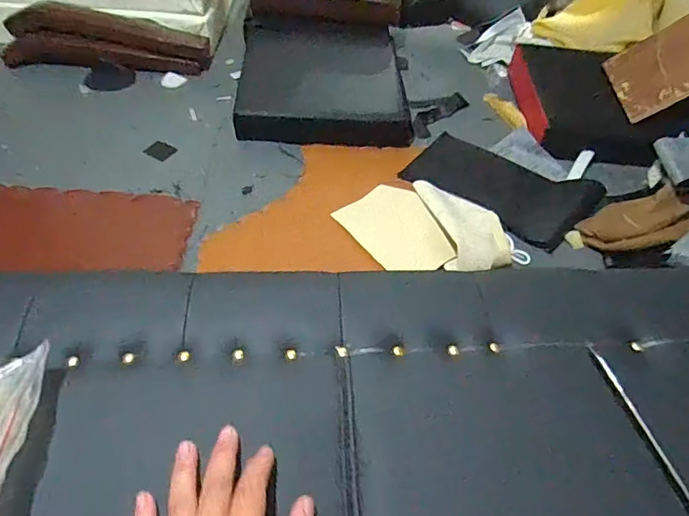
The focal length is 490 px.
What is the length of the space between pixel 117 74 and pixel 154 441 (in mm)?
1425

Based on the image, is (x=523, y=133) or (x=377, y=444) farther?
(x=523, y=133)

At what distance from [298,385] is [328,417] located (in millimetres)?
40

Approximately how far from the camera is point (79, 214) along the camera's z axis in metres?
1.083

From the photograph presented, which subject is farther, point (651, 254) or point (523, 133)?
point (523, 133)

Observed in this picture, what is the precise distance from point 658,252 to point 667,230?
0.068 metres

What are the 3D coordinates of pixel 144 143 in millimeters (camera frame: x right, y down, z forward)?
(-528, -303, 1297)

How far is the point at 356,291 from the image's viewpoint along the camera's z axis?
1.595ft

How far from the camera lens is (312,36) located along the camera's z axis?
161.3 cm

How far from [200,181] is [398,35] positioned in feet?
2.926

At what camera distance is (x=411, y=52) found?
63.81 inches

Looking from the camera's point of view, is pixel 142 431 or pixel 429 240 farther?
pixel 429 240

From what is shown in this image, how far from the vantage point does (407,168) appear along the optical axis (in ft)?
4.081

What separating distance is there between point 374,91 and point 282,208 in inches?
19.87

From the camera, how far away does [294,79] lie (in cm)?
144.1

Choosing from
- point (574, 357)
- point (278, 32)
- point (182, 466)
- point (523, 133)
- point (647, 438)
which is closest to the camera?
point (182, 466)

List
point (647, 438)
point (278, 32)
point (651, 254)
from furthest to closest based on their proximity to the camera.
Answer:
point (278, 32), point (651, 254), point (647, 438)

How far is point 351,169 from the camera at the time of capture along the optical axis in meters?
1.242

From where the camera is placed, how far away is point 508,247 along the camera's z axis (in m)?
1.069

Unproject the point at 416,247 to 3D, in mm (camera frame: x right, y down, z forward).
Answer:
(155, -24, 1057)

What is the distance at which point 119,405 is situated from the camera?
412 mm

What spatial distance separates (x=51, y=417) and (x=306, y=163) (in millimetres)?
939

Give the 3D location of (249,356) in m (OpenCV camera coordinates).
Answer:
(-0.087, 0.090, 0.450)
